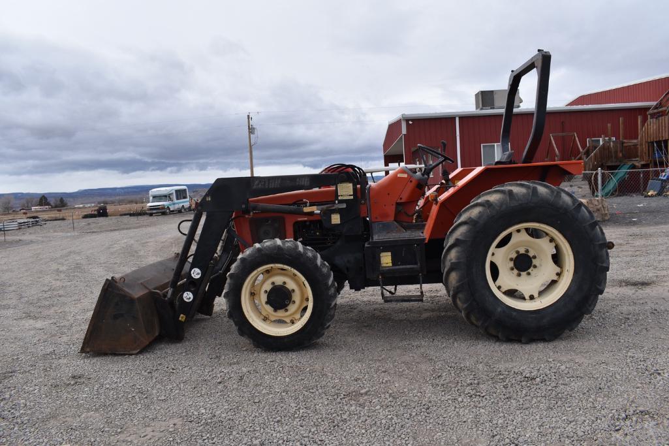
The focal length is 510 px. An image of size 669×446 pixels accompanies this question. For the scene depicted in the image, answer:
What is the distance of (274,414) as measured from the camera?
127 inches

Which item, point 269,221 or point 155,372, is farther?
point 269,221

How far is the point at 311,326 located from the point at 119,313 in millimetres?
1712

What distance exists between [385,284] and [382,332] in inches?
18.3

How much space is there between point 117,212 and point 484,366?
4278cm

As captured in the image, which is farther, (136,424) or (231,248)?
(231,248)

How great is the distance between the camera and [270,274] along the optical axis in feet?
14.5

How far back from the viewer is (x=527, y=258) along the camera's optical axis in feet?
14.2

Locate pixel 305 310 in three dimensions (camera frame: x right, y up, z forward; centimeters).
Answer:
(-27, -80, 465)

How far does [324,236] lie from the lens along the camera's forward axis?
509 cm

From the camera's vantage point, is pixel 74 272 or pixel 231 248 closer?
pixel 231 248

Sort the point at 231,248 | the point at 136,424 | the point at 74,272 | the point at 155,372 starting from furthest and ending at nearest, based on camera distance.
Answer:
the point at 74,272
the point at 231,248
the point at 155,372
the point at 136,424

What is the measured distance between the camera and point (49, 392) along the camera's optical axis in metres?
3.78

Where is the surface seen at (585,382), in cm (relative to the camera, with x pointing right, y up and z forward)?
(165, -105, 336)

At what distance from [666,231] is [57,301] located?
11790 millimetres

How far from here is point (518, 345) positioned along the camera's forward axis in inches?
163

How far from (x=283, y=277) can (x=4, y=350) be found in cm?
286

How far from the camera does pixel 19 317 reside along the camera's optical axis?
253 inches

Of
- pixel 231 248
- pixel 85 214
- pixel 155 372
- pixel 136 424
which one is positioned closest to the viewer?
pixel 136 424

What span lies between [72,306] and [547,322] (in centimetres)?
601

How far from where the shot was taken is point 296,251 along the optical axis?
4.31 metres

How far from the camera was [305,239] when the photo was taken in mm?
5113

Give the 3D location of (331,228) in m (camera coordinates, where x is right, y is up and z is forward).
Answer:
(-0.03, -0.06, 4.94)
